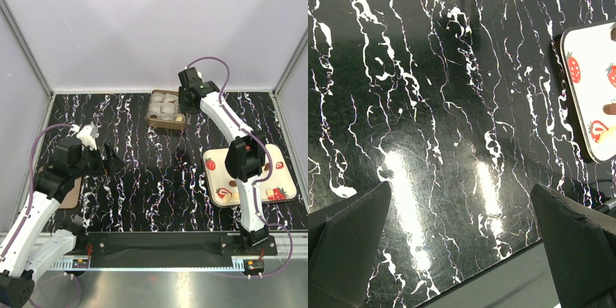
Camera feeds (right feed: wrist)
Q1. Point (494, 107) to the bench at (418, 96), how far? I need it in inches. Just the number.
A1. 5

Q2. What is the depth value of point (494, 107)? I need it in inches. Just the number.
A2. 16

Q3. Give me the range from the camera to point (308, 160). I need it in inches. Just the number.
A3. 11

Q4. What's the camera depth reading for point (478, 88)? I need it in inches. Just the number.
A4. 15

Q5. What's nearer the camera in this picture, the bench at (418, 96) or point (615, 223)?
A5. point (615, 223)

Q6. Pick the farther one: point (519, 81) or point (381, 137).
A6. point (519, 81)

